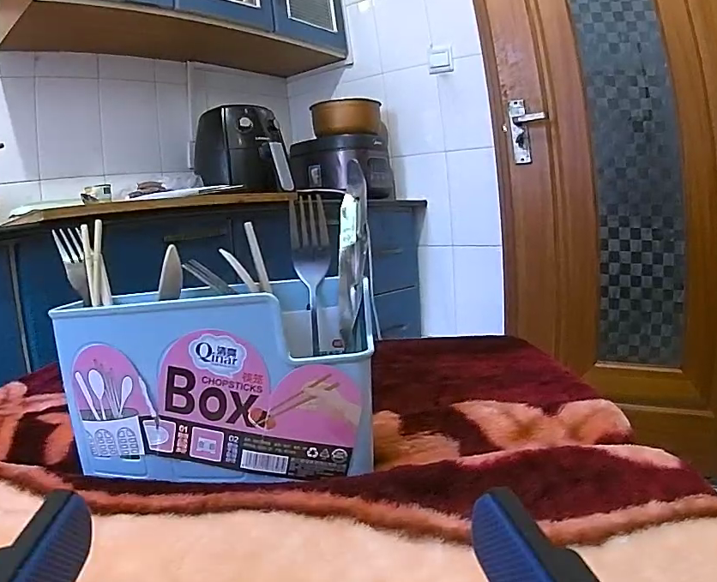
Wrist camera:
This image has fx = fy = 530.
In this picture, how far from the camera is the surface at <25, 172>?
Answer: 1136 millimeters.
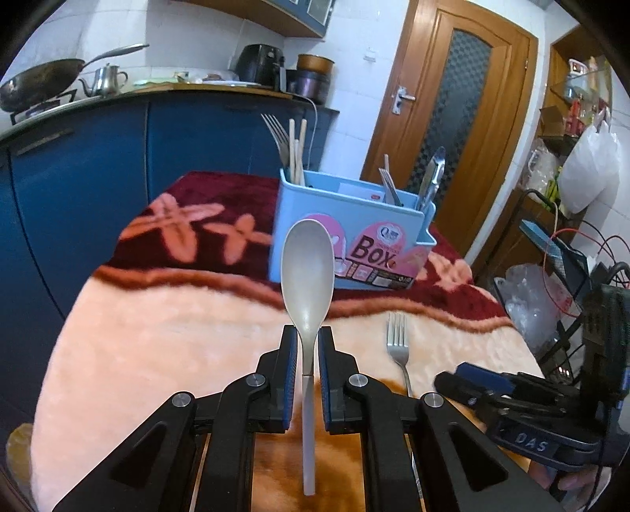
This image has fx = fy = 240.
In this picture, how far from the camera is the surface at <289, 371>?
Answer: 84 millimeters.
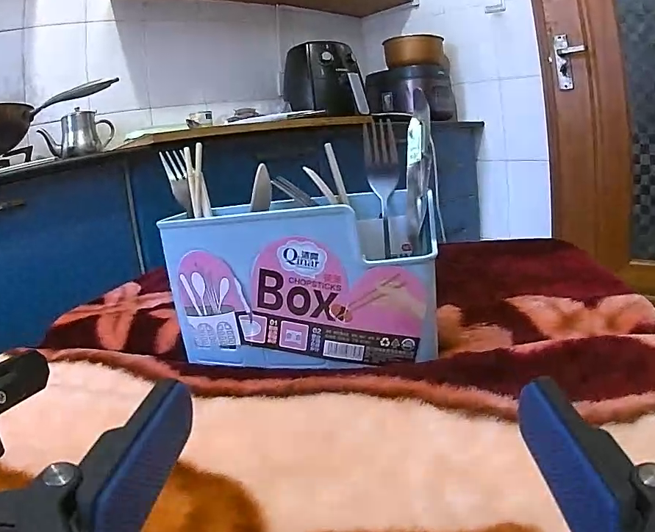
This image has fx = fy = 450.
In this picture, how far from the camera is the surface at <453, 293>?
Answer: 400 millimeters.
